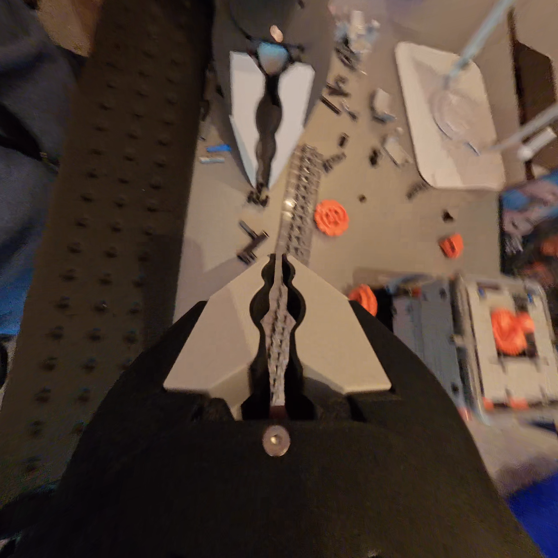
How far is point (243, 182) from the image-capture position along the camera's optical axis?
24.7 cm

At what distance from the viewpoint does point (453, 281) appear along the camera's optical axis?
0.533 ft

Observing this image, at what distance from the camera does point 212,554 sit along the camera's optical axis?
0.036 meters

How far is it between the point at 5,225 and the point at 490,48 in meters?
0.711

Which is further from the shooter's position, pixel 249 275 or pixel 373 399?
pixel 249 275

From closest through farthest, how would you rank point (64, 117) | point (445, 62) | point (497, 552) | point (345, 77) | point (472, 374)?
point (497, 552), point (472, 374), point (64, 117), point (345, 77), point (445, 62)

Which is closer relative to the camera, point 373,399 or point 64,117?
point 373,399

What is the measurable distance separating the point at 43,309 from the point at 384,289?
0.287m

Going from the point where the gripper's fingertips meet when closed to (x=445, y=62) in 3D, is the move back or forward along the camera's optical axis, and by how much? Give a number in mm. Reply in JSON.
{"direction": "forward", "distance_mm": 207}

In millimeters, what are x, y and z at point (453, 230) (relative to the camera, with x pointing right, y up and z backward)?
(237, 66, -319)

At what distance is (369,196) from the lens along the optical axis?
11.39 inches

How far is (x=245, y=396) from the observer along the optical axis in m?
0.075

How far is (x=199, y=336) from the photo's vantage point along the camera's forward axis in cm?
7.8

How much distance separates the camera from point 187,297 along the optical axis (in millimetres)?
216

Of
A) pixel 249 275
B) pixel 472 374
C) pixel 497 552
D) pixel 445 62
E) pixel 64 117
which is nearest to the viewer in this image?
pixel 497 552

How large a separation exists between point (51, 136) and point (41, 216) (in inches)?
2.81

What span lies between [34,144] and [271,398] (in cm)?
29.6

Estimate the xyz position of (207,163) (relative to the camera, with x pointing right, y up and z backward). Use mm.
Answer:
(-73, 118, -240)

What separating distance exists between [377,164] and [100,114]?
11.50 inches

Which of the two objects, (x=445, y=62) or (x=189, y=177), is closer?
(x=189, y=177)

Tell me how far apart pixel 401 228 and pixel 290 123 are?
18.5cm

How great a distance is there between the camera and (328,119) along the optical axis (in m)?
0.289

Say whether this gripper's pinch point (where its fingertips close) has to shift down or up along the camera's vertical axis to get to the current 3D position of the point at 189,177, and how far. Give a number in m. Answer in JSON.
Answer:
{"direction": "up", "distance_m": 0.081}

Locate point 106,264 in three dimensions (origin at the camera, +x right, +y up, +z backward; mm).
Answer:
(-136, 11, -184)

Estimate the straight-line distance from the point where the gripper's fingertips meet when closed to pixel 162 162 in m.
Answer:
0.147

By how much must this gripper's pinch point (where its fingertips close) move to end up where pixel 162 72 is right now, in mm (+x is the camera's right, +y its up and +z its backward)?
(-110, 178, -66)

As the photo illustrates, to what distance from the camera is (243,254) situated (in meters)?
0.228
